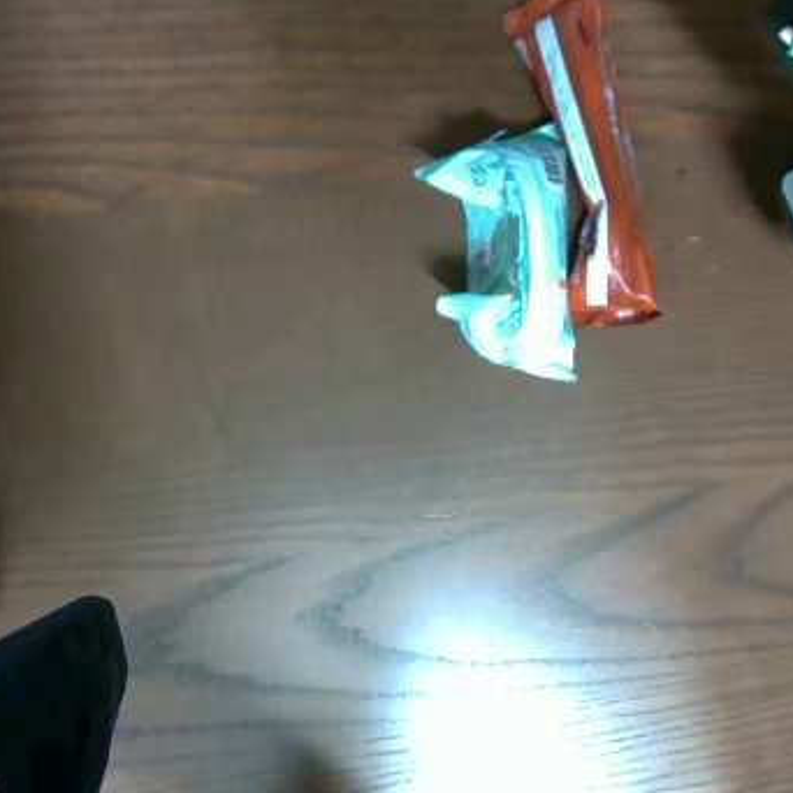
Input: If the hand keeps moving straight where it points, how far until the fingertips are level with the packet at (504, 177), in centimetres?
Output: 27.1 centimetres.
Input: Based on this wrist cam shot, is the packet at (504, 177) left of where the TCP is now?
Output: no
